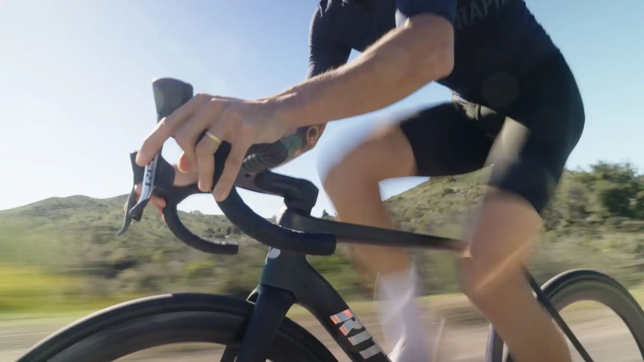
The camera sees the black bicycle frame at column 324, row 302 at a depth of 1.11 metres.
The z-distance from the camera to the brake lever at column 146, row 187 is 0.93 metres.
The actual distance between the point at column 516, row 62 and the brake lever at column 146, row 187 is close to 0.81 metres.
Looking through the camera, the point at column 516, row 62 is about 1.39 metres away.
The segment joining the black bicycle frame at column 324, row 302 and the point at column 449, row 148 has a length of 0.59 metres.
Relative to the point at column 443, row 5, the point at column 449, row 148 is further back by 0.53 metres.
